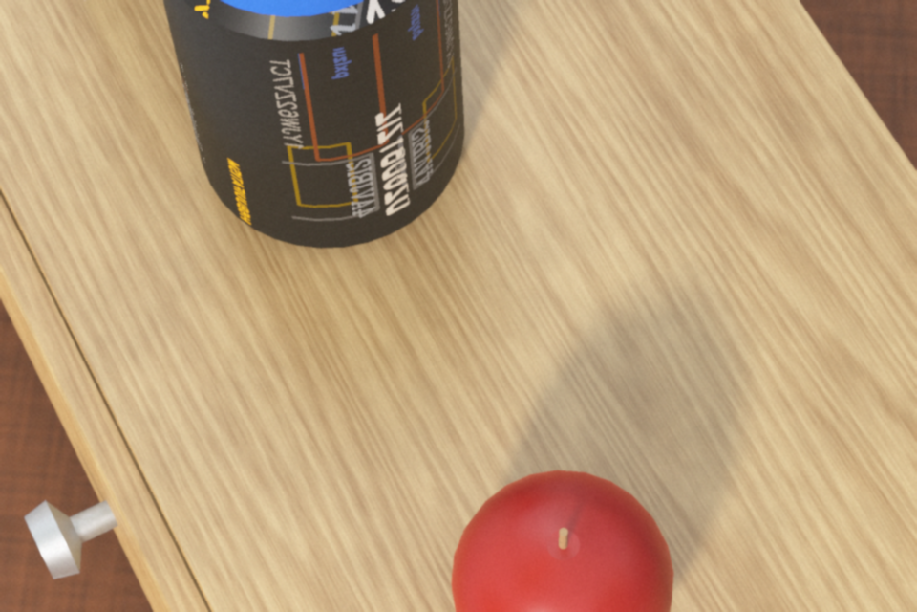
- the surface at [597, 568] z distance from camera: 72.6 centimetres
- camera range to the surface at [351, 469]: 80.5 centimetres
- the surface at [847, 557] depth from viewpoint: 78.7 centimetres
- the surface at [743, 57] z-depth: 86.8 centimetres
